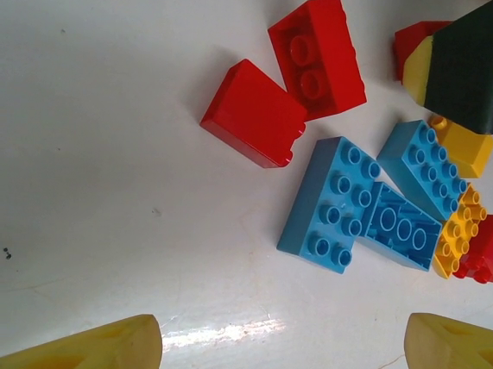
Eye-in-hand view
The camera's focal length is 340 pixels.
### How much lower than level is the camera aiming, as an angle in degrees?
62

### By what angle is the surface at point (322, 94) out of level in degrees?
86

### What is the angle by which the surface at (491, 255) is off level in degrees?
2

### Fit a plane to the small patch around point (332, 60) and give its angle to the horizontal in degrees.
2

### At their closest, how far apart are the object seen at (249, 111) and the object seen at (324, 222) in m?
0.017

